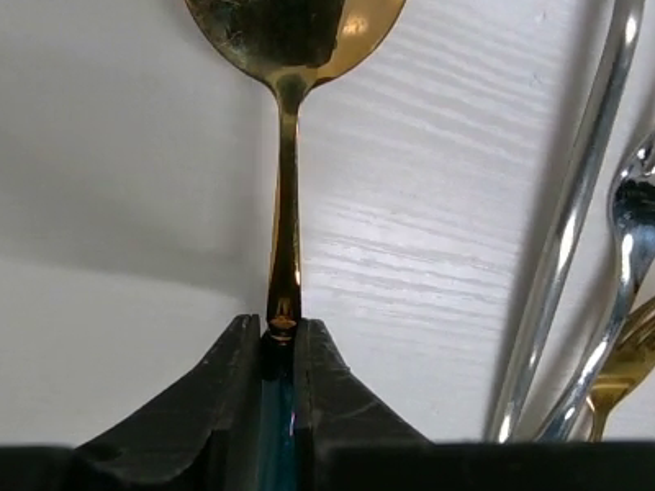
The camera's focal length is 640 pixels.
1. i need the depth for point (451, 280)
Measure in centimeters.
16.5 cm
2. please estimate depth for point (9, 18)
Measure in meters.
0.119 m
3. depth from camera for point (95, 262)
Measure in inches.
5.8 in
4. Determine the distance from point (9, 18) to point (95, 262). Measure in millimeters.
55 mm
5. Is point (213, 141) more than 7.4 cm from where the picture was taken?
yes
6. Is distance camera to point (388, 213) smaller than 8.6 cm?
no
